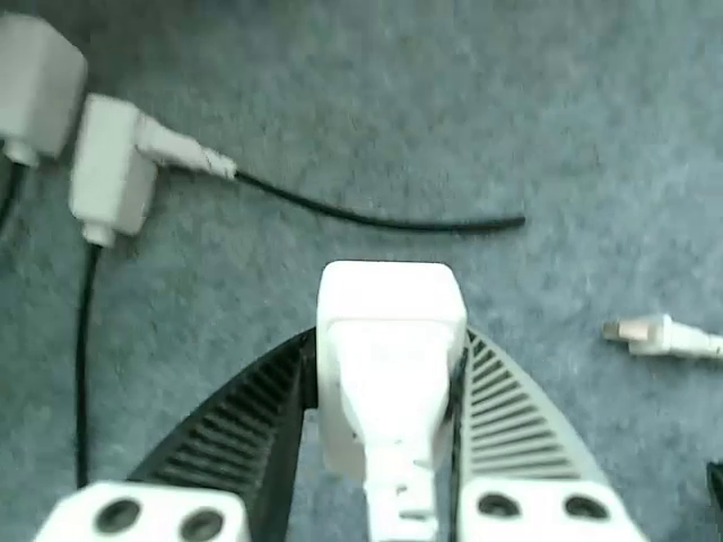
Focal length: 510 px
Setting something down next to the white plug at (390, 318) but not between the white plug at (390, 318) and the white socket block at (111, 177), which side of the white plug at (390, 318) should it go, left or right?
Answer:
right
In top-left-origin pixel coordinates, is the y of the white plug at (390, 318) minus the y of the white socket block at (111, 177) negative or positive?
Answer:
positive
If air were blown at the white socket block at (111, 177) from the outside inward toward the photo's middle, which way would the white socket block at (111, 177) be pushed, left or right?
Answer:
right
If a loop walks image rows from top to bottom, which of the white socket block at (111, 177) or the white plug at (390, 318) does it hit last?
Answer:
the white plug
